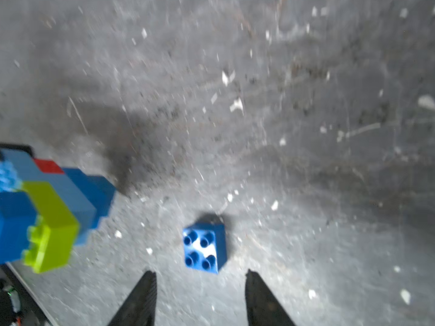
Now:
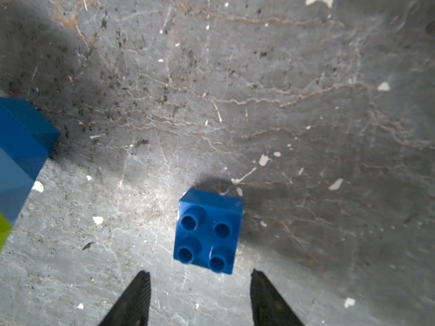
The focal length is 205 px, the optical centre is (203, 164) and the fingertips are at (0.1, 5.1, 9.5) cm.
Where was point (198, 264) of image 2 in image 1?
[206, 273]
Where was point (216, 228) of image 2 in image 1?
[201, 242]
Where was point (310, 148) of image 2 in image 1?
[253, 185]
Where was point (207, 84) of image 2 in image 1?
[192, 160]
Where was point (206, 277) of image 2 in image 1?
[214, 284]
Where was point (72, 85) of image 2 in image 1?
[131, 173]
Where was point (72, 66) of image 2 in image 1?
[130, 164]
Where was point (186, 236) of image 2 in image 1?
[190, 252]
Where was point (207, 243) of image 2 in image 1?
[201, 254]
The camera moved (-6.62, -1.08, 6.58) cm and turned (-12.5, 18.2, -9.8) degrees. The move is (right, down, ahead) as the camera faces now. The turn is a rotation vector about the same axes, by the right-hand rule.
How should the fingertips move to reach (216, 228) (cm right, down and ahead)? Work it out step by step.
Same point in image 1: (201, 242)
Lens distortion: small
With the camera's turn undone = (201, 242) rotated by (12.5, -18.2, 9.8) degrees = (126, 190)
Parallax in x = 126 - 216 = -90 px
Pixels from centre = 126 - 203 = -77 px
Depth = (focal length · move right - pixels from centre · move ahead) / parallax = (205 · (-6.62) - (-77) · 6.58) / (-90) = (-1357.1 - (-506.66)) / (-90) = -850.44 / (-90) = 9.4 cm
Right of the camera ≈ 0.6 cm
Down from the camera ≈ 2.8 cm
Offset = (right, down, depth) - fingertips = (0.6, 2.8, 9.4) - (0.1, 5.1, 9.5) = (0.5, -2.3, -0.1) cm
If I closed now, would that point be between the fingertips? no
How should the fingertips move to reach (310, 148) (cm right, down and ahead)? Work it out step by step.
Same point in image 1: (253, 185)
Lens distortion: small
With the camera's turn undone = (253, 185) rotated by (12.5, -18.2, 9.8) degrees = (187, 142)
Parallax in x = 187 - 310 = -123 px
Pixels from centre = 187 - 203 = -16 px
Depth = (focal length · move right - pixels from centre · move ahead) / parallax = (205 · (-6.62) - (-16) · 6.58) / (-123) = (-1357.1 - (-105.28)) / (-123) = -1251.82 / (-123) = 10.2 cm
Right of the camera = (x - centre x) · depth / focal length = (310 - 203) · 10.2 / 205 = 5.3 cm
Down from the camera = (y - centre y) · depth / focal length = (148 - 164) · 10.2 / 205 = -0.8 cm
Offset = (right, down, depth) - fingertips = (5.3, -0.8, 10.2) - (0.1, 5.1, 9.5) = (5.2, -5.9, 0.7) cm
If I closed now, would that point be between the fingertips? no
